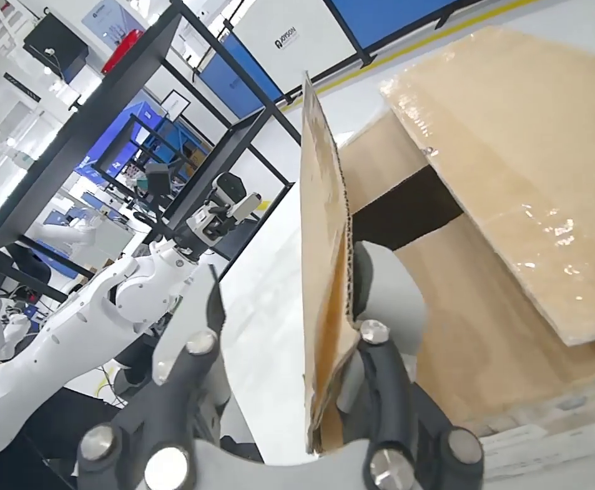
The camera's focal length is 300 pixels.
depth from camera for the point at x=2, y=469

Estimated at 532 millimeters.

depth from camera for the point at x=357, y=472

Estimated at 63 millimeters.

depth from camera for the point at x=196, y=256

Estimated at 486 millimeters.

depth from camera for the point at x=484, y=17

Estimated at 1854 millimeters.

depth from camera for the point at x=431, y=15

Estimated at 2139 millimeters.

depth from camera for the point at x=253, y=277

Estimated at 656 millimeters.

distance camera the point at x=235, y=475

I'd estimate 62 millimeters.

how far the point at x=431, y=15 from the point at x=196, y=256

About 2617 millimeters, straight-line.

